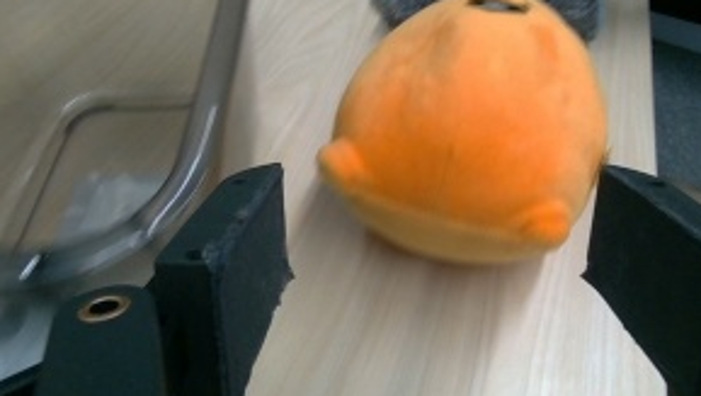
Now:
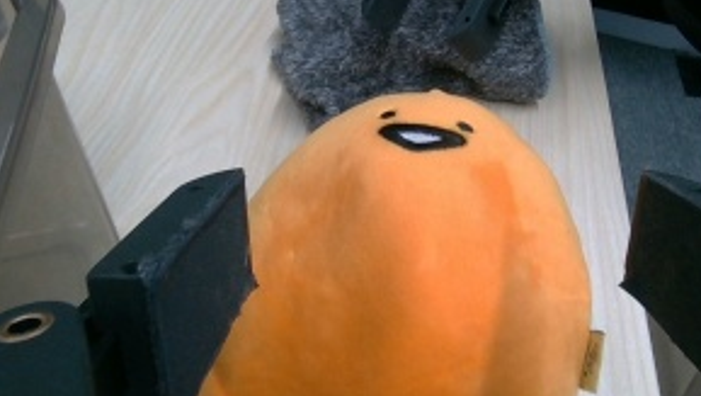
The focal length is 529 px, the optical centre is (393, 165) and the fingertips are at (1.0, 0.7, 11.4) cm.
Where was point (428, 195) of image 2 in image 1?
[498, 34]
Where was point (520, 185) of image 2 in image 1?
[562, 45]
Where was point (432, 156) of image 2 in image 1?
[503, 16]
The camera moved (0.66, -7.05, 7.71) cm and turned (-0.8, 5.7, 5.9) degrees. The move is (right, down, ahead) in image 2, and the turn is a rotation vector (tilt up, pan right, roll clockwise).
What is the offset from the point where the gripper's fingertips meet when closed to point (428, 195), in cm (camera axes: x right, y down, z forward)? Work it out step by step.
Same point in image 1: (498, 34)
Lens distortion: small
Without the rotation = (498, 34) rotated by (0.8, -5.7, -5.9) degrees = (430, 21)
Parallax in y = 21 − 195 = -174 px
Pixels from centre = 21 − 165 = -144 px
Depth = (focal length × move down − pixels from centre × move ahead) / parallax = (529 × (-7.05) − (-144) × 7.71) / (-174) = (-3729.45 − (-1110.24)) / (-174) = -2619.21 / (-174) = 15.1 cm
Right of the camera = (x − centre x) × depth / focal length = (428 − 393) × 15.1 / 529 = 1.0 cm
Down from the camera = (y − centre y) × depth / focal length = (195 − 165) × 15.1 / 529 = 0.9 cm
From the fingertips = (right, down, depth) − fingertips = (1.0, 0.9, 15.1) − (1.0, 0.7, 11.4) = (0.0, 0.2, 3.7) cm
Between the fingers? no
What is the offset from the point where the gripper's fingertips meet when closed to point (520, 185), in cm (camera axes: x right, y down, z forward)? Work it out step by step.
Same point in image 1: (562, 45)
Lens distortion: small
Without the rotation = (562, 45) rotated by (0.8, -5.7, -5.9) degrees = (493, 27)
Parallax in y = 27 − 185 = -158 px
Pixels from centre = 27 − 165 = -138 px
Depth = (focal length × move down − pixels from centre × move ahead) / parallax = (529 × (-7.05) − (-138) × 7.71) / (-158) = (-3729.45 − (-1063.98)) / (-158) = -2665.47 / (-158) = 16.9 cm
Right of the camera = (x − centre x) × depth / focal length = (520 − 393) × 16.9 / 529 = 4.1 cm
Down from the camera = (y − centre y) × depth / focal length = (185 − 165) × 16.9 / 529 = 0.6 cm
From the fingertips = (right, down, depth) − fingertips = (4.1, 0.6, 16.9) − (1.0, 0.7, 11.4) = (3.1, -0.1, 5.5) cm
Between the fingers? no
